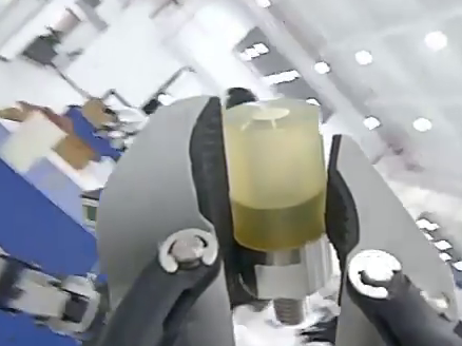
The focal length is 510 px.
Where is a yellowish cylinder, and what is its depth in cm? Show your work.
Position in the image: (275, 152)
Endpoints: (269, 101), (284, 250)
Apparent size = √((284 − 269)² + (250 − 101)²) = 150 px
Real size ≈ 3.7 cm
Distance from the camera = focal length × real size ÷ apparent size = 510 × 3.7 ÷ 150 = 12.6 cm
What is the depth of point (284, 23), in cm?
729.9
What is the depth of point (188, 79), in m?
7.063
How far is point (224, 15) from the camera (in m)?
7.188
